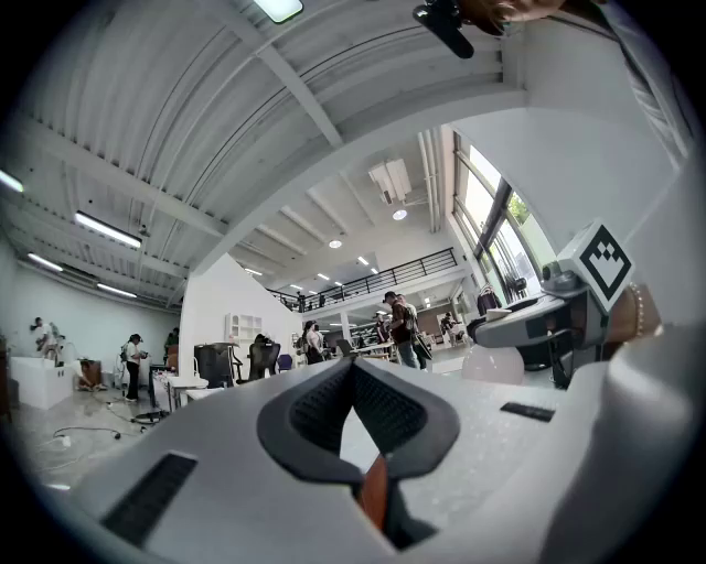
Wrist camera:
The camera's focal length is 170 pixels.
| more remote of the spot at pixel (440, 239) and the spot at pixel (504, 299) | spot at pixel (440, 239) |
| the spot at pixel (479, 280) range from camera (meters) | 4.56 |
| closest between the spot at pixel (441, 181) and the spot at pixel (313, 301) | spot at pixel (441, 181) |
